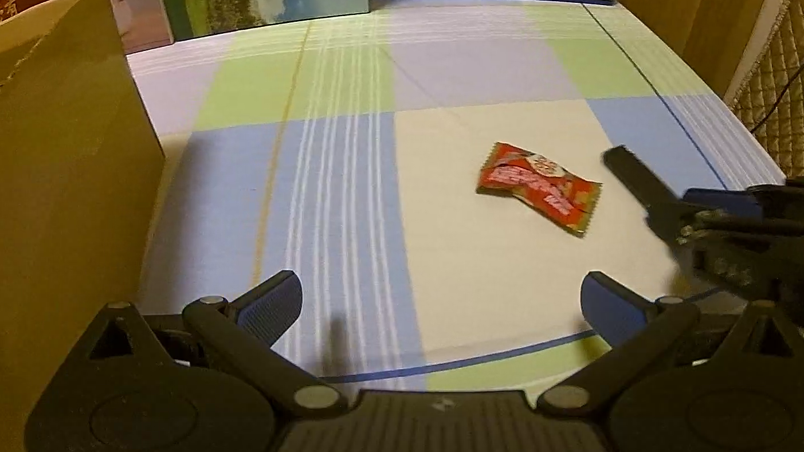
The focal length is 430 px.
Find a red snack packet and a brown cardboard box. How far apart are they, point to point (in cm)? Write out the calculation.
Red snack packet: at (515, 171), depth ≈ 23.6 cm
Brown cardboard box: at (79, 162), depth ≈ 13.7 cm
Gap in the image plane ≈ 19.9 cm
Depth gap = 23.6 - 13.7 = 9.9 cm
Straight-line distance = √(gap in the image plane² + depth gap²) = √(19.9² + 9.9²) = 22.2 cm
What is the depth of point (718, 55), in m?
0.712
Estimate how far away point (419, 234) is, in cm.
21.9
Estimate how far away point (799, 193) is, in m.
0.155
